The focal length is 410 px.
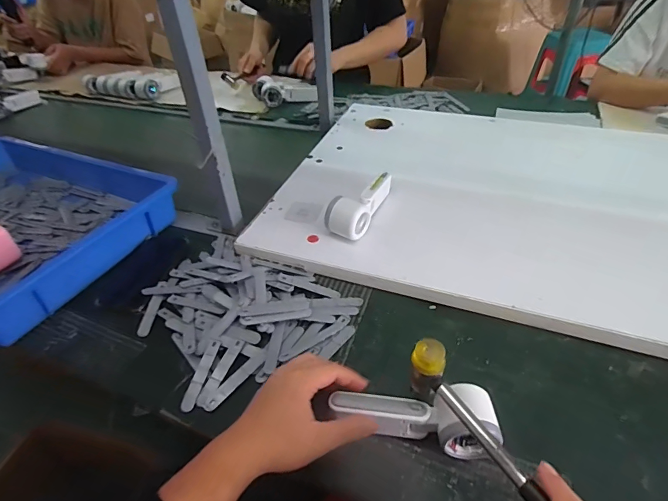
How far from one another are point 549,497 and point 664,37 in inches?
47.23

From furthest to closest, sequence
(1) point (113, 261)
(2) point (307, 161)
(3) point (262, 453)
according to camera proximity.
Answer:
1. (2) point (307, 161)
2. (1) point (113, 261)
3. (3) point (262, 453)

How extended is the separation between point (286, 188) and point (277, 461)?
518mm

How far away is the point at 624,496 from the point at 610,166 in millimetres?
588

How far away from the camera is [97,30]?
197.6 cm

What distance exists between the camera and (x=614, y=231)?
2.247ft

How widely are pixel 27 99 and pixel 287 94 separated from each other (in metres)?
1.122

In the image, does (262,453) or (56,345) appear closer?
(262,453)

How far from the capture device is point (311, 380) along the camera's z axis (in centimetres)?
41.6

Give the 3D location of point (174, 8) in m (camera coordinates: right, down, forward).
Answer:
(-0.198, -0.299, 0.506)

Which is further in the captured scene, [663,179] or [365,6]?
[365,6]

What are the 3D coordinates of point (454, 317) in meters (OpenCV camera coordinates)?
(0.164, 0.091, 0.571)

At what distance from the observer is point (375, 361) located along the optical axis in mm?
524

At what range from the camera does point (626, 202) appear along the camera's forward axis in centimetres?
71.7

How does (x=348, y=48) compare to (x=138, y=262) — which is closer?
(x=138, y=262)

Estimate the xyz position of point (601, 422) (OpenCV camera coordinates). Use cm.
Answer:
(28.6, 18.5, 45.6)

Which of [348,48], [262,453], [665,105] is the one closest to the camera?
[262,453]

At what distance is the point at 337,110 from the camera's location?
3.672ft

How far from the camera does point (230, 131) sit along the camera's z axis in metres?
1.058

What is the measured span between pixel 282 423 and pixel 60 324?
40.9 cm

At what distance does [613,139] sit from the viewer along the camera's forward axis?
2.746ft

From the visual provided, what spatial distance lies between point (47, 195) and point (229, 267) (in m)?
0.583

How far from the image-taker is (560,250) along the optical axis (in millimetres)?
685
